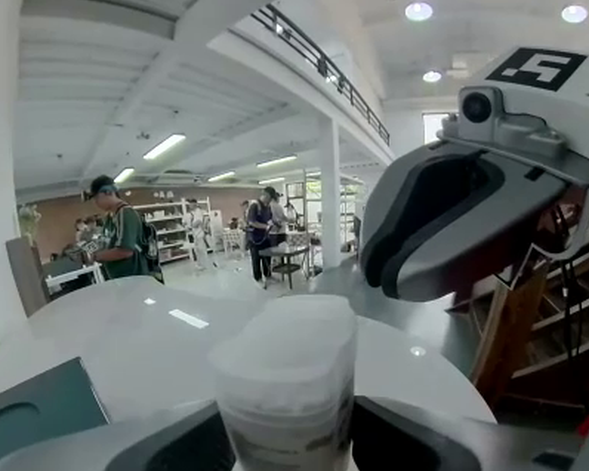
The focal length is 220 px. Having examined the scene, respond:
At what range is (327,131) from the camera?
3455 millimetres

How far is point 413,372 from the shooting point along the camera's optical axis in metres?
0.218

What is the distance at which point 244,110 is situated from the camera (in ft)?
10.975

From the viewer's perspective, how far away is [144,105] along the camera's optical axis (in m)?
2.558

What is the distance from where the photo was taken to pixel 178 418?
0.064 meters

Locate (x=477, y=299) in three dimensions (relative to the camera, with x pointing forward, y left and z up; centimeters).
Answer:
(178.1, -181.6, -54.1)

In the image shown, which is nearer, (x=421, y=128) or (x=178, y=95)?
(x=178, y=95)

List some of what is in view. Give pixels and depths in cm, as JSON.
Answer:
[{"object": "container", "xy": [287, 402], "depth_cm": 6.3}]

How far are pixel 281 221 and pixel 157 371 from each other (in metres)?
3.423

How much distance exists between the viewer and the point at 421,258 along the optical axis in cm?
7.5

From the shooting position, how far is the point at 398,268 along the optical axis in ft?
0.254

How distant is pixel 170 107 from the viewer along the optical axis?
280.9 centimetres

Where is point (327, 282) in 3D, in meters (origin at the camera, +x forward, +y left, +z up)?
(3.182, -0.490, -0.670)

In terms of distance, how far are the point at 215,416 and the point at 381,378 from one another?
21.9 centimetres

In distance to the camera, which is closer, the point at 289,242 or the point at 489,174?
the point at 489,174

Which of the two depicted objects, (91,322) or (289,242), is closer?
(91,322)

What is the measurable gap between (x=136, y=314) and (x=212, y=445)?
1.648 feet

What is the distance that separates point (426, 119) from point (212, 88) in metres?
4.429
